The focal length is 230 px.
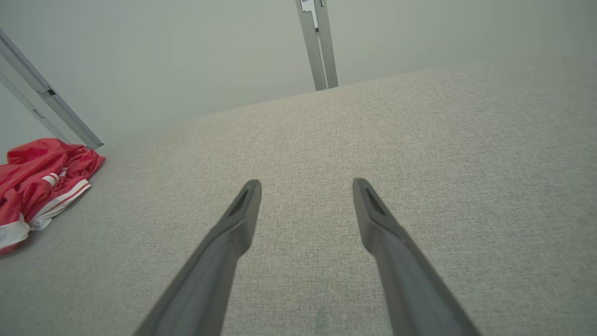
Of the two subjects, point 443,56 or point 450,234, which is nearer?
point 450,234

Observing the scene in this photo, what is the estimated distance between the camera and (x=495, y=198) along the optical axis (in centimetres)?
19.4

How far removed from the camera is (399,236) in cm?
7.6

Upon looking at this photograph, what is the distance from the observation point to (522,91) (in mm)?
292

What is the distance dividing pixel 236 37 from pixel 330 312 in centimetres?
74.9

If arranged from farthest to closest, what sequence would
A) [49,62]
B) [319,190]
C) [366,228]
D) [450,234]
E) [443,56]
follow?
[49,62]
[443,56]
[319,190]
[450,234]
[366,228]

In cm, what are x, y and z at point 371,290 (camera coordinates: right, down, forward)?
(5.4, 9.3, 17.0)

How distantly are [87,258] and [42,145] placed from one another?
0.947ft

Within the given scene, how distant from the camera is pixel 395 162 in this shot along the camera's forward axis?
0.249 m

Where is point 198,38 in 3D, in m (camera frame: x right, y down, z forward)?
(-0.307, -0.394, 0.695)

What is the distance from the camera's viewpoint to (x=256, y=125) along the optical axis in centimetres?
39.6

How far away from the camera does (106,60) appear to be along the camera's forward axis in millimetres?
756

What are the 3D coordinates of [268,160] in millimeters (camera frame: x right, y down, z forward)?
(-39, -8, 306)

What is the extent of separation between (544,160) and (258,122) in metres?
0.368

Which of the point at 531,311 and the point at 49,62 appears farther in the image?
the point at 49,62

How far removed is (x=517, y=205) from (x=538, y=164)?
5.9cm

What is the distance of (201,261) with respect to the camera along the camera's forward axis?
6.6cm

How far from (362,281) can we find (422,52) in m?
0.727

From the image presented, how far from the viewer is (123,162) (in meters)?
0.429

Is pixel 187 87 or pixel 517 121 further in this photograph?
pixel 187 87

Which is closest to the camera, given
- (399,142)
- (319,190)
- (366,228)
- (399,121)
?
(366,228)

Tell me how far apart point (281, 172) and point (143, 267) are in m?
0.180

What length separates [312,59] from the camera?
715 mm
